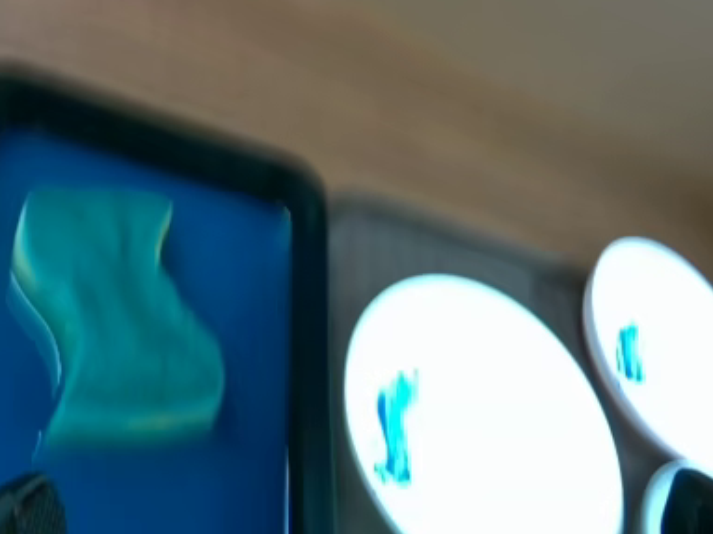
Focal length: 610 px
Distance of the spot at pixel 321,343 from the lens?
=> ~0.295 m.
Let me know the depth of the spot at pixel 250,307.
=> ~0.320 m.
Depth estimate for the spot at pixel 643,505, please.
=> ~0.375 m.
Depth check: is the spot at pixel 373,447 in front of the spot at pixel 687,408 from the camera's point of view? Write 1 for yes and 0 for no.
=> 1
